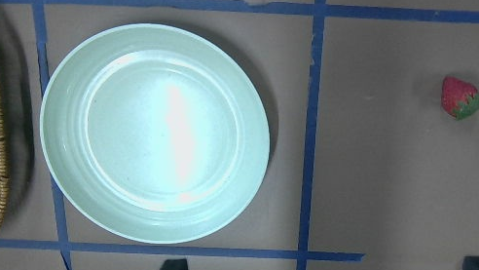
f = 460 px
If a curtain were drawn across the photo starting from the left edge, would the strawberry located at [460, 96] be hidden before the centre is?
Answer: no
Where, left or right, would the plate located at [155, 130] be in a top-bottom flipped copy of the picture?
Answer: left
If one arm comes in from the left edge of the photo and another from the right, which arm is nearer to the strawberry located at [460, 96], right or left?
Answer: right
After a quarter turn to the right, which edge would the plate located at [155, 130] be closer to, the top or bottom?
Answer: top
